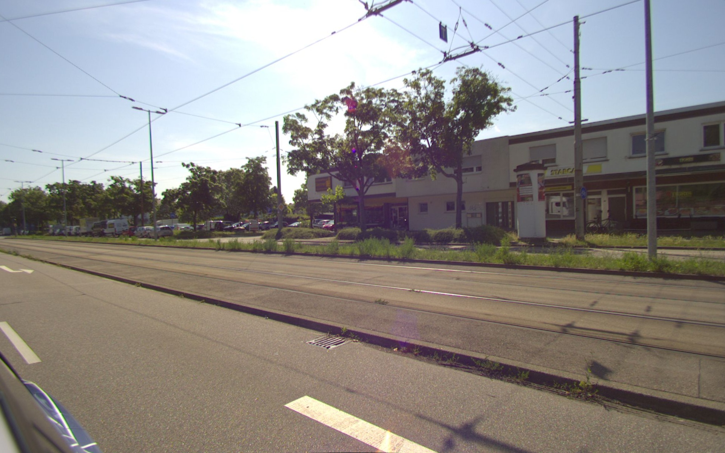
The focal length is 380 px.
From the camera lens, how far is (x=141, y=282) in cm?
1050

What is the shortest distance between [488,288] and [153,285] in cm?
818

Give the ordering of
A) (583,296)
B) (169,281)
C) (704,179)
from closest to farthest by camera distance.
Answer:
(583,296) → (169,281) → (704,179)

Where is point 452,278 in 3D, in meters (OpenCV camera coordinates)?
(2.35, 1.27, 9.21)

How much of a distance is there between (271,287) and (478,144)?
78.6ft

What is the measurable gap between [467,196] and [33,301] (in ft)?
94.3

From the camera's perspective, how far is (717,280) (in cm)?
754

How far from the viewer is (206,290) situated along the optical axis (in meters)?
8.60

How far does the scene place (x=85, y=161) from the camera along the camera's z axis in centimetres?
2269

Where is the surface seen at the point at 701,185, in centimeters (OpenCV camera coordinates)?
(2348, -264, 2565)

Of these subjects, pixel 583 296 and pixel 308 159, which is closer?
pixel 583 296

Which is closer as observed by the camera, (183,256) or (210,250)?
(183,256)

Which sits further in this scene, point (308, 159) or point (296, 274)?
point (308, 159)

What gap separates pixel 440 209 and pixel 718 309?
27880mm

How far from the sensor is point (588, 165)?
945 inches

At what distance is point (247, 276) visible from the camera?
10871 millimetres

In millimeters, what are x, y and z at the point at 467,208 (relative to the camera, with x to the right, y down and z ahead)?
(9230, -1333, 31503)

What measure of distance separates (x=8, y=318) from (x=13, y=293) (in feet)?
11.7

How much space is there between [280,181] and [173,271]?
22636mm

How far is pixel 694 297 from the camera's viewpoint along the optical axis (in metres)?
6.31

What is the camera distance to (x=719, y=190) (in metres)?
25.1

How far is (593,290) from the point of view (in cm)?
719

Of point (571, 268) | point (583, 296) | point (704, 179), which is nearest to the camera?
point (583, 296)
